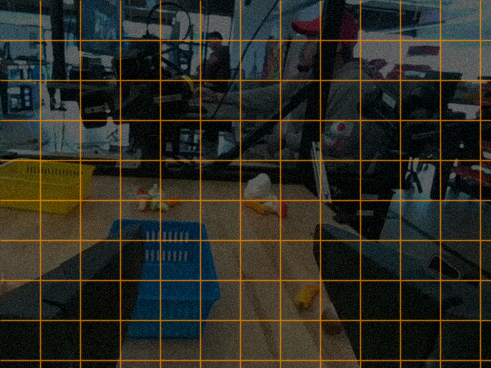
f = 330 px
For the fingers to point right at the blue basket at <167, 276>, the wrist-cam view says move down.
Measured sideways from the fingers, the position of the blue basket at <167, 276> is 0.051 meters left.
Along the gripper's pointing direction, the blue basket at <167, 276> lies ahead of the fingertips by 0.246 meters.
